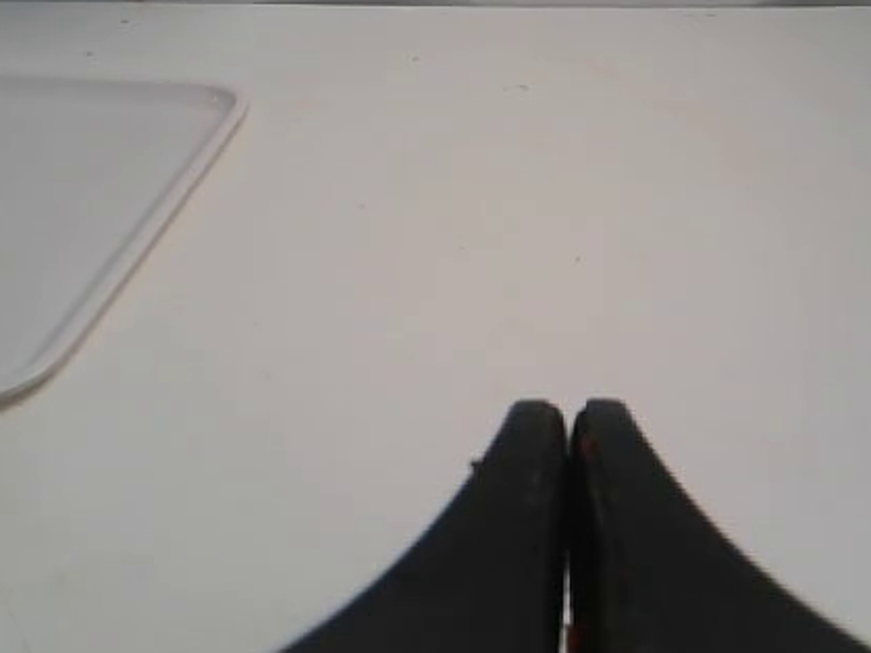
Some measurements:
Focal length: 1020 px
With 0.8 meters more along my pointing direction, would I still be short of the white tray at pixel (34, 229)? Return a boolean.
false
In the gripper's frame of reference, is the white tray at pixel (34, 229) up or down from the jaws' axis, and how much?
down: 0.087 meters
